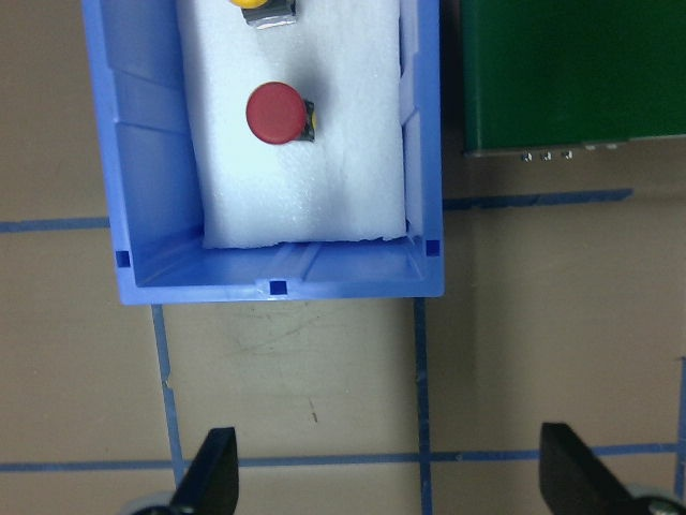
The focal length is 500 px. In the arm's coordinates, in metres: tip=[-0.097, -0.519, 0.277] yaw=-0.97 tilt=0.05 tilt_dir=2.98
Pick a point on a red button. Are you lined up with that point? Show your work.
Red button: pixel (274, 112)
Where the gripper would land: (372, 276)
Error right in the image ≈ -0.062 m
Error up in the image ≈ 0.127 m
Image right, in the arm's axes = (cos(yaw), sin(yaw)) = (cos(-0.97), sin(-0.97)) = (0.565, -0.825)
Image up, in the arm's axes = (-sin(yaw), cos(yaw)) = (0.825, 0.565)
Move = error right · image right + error up · image up = -0.062 · (0.565, -0.825) + 0.127 · (0.825, 0.565) = (0.070, 0.123) m
Target = tip + move = (-0.097, -0.519) + (0.070, 0.123) = (-0.027, -0.396) m
Distance to move = √(0.070² + 0.123²) = 0.142 m
Lined up (within 0.02 m)? 0.142 ≥ 0.02, so no
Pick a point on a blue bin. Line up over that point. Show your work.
Blue bin: pixel (163, 263)
Where the gripper would land: (372, 276)
Error right in the image ≈ -0.147 m
Error up in the image ≈ 0.029 m
Image right, in the arm's axes = (cos(yaw), sin(yaw)) = (cos(-0.97), sin(-0.97)) = (0.565, -0.825)
Image up, in the arm's axes = (-sin(yaw), cos(yaw)) = (0.825, 0.565)
Move = error right · image right + error up · image up = -0.147 · (0.565, -0.825) + 0.029 · (0.825, 0.565) = (-0.059, 0.138) m
Target = tip + move = (-0.097, -0.519) + (-0.059, 0.138) = (-0.156, -0.381) m
Distance to move = √((-0.059)² + 0.138²) = 0.150 m
Already lined up (within 0.02 m)? 0.150 ≥ 0.02, so no
